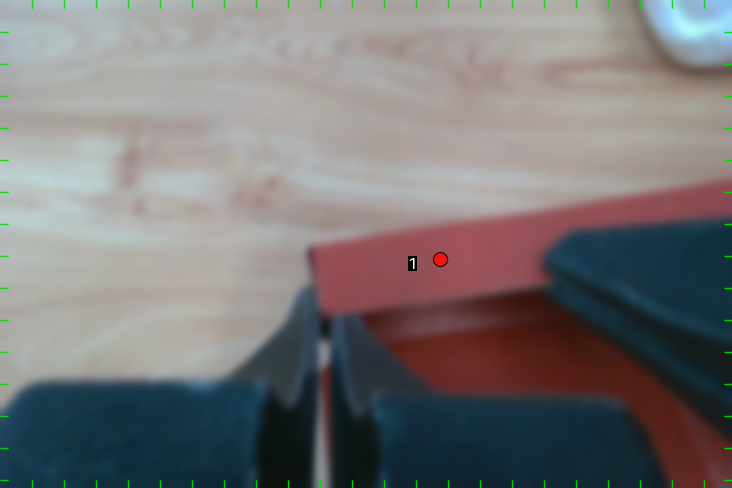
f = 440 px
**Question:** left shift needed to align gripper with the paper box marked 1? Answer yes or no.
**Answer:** No.

